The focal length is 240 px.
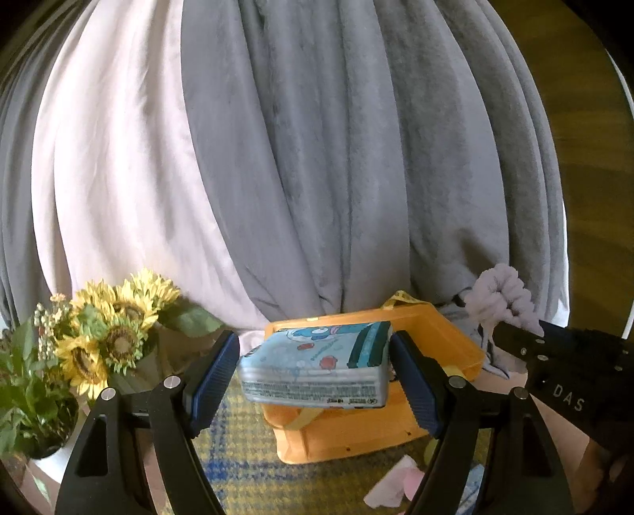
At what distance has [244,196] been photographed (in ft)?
1.14

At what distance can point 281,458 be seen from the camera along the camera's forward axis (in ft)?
0.86

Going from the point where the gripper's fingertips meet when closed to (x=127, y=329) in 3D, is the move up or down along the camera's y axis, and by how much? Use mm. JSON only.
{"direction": "down", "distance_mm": 39}

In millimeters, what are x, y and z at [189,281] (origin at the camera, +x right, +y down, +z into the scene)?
(-226, 22, 402)

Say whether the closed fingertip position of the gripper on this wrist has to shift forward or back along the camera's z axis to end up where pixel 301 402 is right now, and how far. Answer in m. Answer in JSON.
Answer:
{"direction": "back", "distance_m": 0.030}

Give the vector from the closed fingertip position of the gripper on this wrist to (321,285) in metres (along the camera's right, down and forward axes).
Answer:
(0.013, -0.006, 0.303)

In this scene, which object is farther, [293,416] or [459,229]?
[459,229]

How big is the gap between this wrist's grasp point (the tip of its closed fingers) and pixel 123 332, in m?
0.26

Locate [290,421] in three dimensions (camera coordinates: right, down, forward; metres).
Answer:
(-0.025, 0.162, 0.222)

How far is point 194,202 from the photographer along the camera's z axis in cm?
40.7

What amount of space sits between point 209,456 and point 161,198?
16.83 inches

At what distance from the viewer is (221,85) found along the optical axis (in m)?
0.28

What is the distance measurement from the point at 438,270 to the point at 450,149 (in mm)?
233

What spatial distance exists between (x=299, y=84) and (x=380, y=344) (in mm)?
369

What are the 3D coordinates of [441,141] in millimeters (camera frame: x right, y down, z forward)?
(212, -213, 322)

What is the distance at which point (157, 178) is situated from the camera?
334mm

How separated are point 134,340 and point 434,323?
1.451ft

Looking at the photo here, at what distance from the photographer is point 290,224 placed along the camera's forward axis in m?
0.37

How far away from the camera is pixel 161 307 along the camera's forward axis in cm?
32.2

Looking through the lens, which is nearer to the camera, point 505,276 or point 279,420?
point 505,276

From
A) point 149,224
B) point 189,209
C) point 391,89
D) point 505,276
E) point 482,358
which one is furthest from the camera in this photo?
point 189,209

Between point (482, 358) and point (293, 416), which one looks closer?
point (293, 416)

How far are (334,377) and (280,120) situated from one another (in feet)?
1.17

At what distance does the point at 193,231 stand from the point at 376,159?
1.112ft

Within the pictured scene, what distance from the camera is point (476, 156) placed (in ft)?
0.97

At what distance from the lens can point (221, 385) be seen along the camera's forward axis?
3.34 inches

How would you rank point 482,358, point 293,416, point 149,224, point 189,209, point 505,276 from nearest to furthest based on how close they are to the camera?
point 505,276
point 293,416
point 482,358
point 149,224
point 189,209
